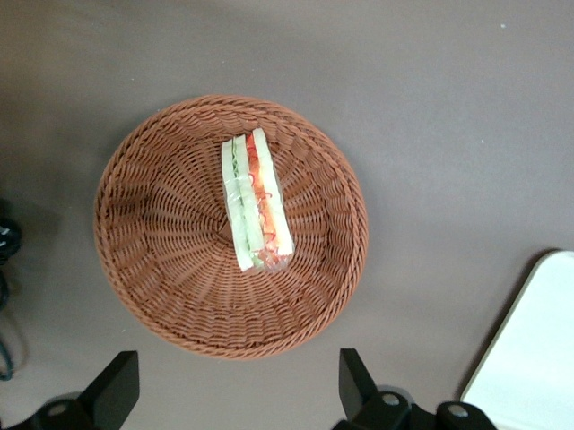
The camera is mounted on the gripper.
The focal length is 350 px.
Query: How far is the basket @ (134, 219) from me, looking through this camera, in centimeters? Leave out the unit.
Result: 40.3
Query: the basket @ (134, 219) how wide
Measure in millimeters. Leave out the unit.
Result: 292
